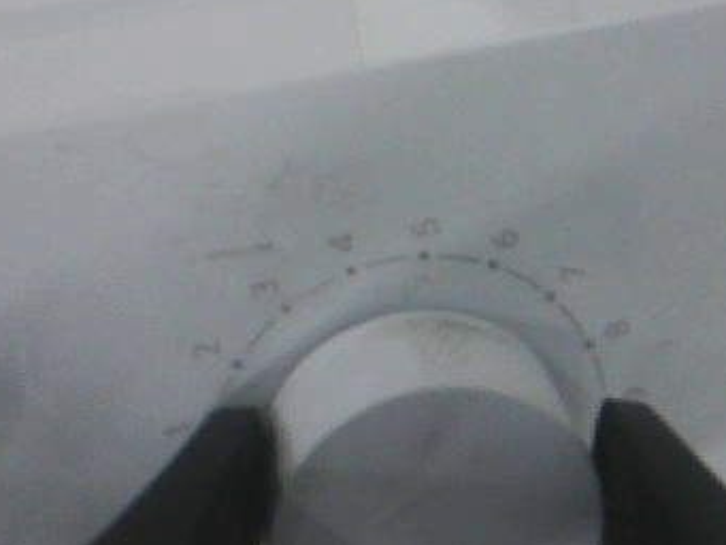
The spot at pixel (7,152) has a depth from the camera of 4 inches.
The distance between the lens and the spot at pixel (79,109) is 5 inches.
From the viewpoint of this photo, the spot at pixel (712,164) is 5 inches away.
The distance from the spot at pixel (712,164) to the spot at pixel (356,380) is 2 inches.
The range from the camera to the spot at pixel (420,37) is 5 inches.
